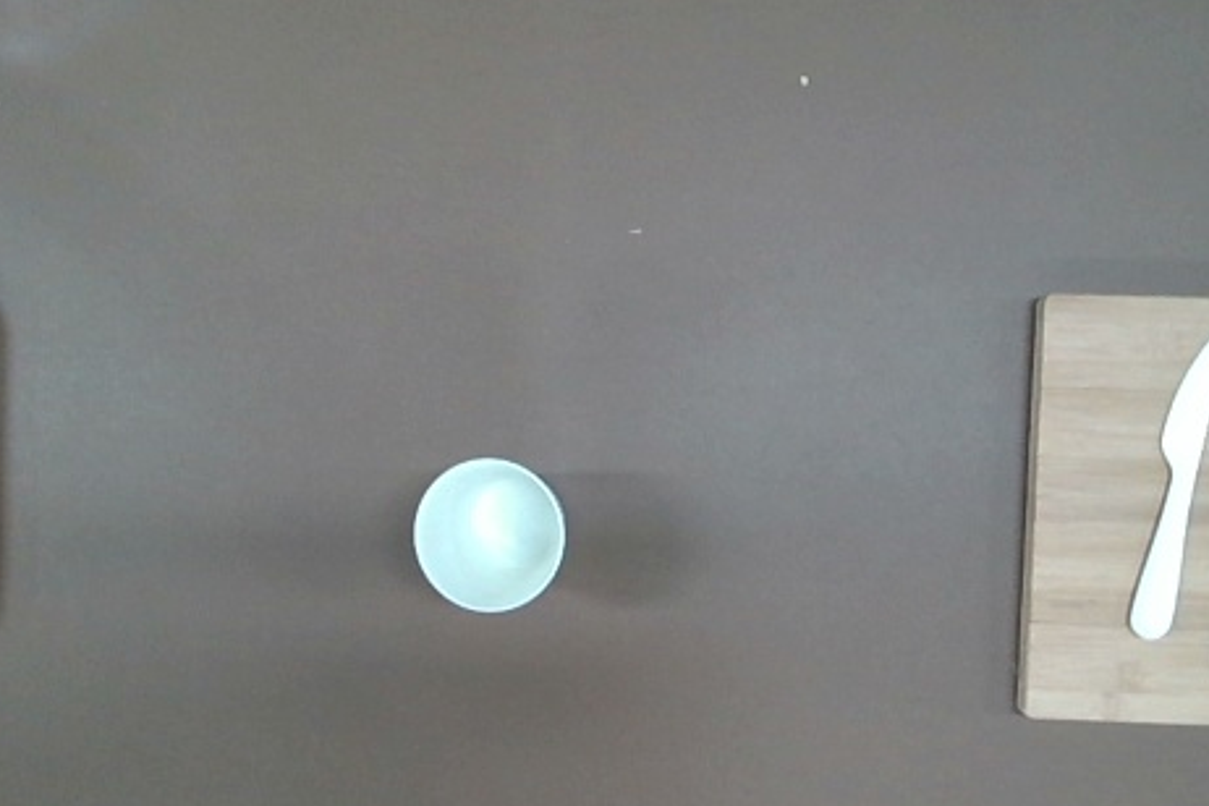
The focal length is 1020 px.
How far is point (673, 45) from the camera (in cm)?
57.1
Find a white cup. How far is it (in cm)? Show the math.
Pixel: (488, 522)
Edge pixels: (489, 459), (489, 611)
Size in the image = 611 - 459 = 152 px
Physical size: about 8.4 cm
Distance = focal length * physical size / size in the image = 1020 * 8.4 / 152 = 56.4 cm
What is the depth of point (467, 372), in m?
0.58
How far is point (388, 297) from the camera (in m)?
0.58
